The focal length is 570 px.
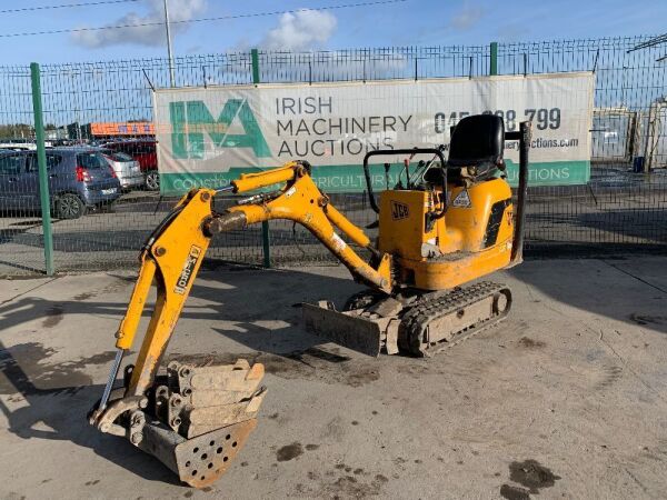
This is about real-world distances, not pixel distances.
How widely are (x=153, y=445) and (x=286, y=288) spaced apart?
445cm

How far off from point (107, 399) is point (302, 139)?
5.96m

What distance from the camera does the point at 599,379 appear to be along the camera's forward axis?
15.6 feet

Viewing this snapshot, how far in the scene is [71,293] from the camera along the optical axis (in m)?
7.81

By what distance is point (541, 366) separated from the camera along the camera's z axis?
5.04 meters

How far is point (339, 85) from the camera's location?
340 inches

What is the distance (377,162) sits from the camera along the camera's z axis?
891cm

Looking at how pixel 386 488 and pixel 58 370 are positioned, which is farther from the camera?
pixel 58 370

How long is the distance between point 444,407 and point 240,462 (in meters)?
1.60

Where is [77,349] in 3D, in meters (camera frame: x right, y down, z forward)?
(-2.58, 1.00, 5.70)

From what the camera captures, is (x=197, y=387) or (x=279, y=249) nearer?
(x=197, y=387)

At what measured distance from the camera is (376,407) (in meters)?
4.36

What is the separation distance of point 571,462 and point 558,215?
444 inches

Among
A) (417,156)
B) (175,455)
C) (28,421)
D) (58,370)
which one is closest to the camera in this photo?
(175,455)

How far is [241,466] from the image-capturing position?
3.65 m

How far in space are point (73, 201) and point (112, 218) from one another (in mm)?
2069

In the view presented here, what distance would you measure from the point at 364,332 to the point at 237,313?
7.96ft

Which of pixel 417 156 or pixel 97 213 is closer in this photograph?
pixel 417 156

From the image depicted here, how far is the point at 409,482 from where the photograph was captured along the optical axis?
3422 mm

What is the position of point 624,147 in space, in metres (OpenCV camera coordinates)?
(5.15, -1.82, 10.02)

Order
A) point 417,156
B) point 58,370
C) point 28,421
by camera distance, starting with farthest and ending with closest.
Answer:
1. point 417,156
2. point 58,370
3. point 28,421

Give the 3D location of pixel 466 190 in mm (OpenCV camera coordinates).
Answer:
(1385, -620, 5902)

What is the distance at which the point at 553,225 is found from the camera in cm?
1237
